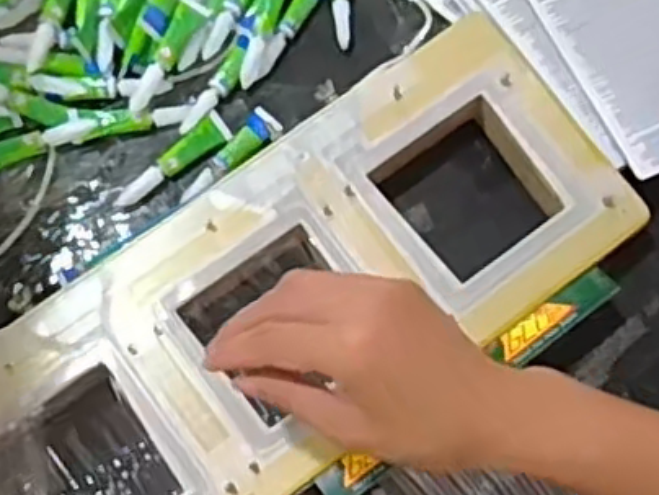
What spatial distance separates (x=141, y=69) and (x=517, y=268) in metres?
0.26

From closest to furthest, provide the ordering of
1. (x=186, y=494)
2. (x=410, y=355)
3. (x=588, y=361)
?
(x=410, y=355), (x=186, y=494), (x=588, y=361)

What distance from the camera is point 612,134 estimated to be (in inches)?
22.47

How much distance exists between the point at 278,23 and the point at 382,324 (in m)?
0.29

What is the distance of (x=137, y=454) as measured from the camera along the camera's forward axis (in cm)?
51.9

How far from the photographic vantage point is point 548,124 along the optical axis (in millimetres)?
571

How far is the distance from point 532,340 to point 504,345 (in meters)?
0.02

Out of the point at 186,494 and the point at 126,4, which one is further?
the point at 126,4

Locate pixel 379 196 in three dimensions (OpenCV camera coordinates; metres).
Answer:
(0.029, -0.029, 0.556)

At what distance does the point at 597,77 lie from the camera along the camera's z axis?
580 millimetres

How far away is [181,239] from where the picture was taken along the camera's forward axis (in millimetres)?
546

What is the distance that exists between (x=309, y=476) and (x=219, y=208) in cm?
16.1

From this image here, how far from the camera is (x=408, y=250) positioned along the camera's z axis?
0.55 m

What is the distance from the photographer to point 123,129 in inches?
23.41

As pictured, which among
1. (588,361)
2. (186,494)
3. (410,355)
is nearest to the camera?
(410,355)

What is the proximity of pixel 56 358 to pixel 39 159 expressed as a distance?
137 millimetres

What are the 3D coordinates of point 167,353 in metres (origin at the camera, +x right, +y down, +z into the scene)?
(-0.090, 0.059, 0.528)

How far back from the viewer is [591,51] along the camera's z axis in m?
0.59

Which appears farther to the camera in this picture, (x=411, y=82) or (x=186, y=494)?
(x=411, y=82)

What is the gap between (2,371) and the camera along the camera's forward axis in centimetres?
52.6

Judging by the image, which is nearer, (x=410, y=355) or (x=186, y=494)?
(x=410, y=355)

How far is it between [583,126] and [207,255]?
0.780ft

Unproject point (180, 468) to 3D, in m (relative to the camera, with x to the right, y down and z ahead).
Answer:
(-0.081, 0.120, 0.514)
